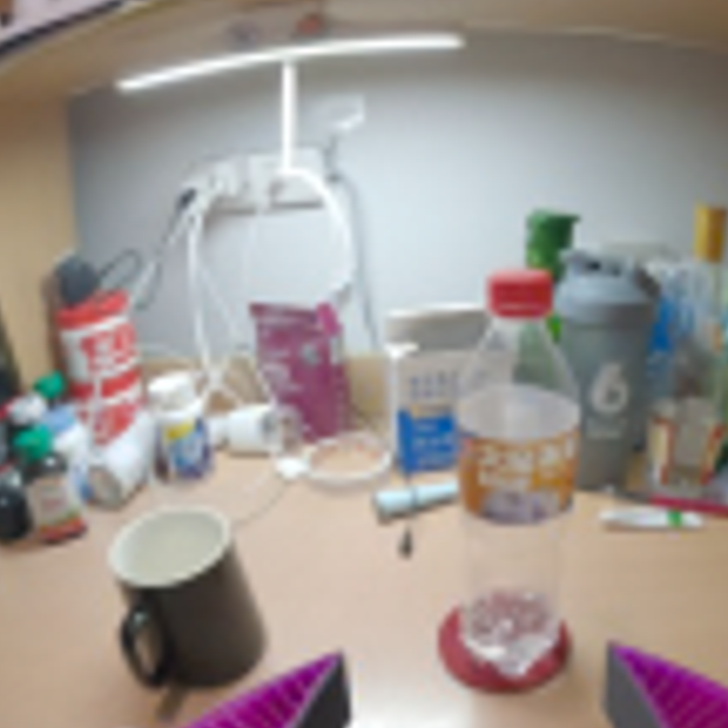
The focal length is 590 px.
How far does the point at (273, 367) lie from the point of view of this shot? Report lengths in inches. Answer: 26.5
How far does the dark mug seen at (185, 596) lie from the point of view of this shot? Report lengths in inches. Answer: 13.3
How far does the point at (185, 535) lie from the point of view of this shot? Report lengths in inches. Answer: 16.1
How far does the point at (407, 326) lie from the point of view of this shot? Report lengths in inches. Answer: 22.1
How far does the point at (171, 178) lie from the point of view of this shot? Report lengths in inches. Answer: 31.4
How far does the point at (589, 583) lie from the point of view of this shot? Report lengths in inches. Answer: 16.7
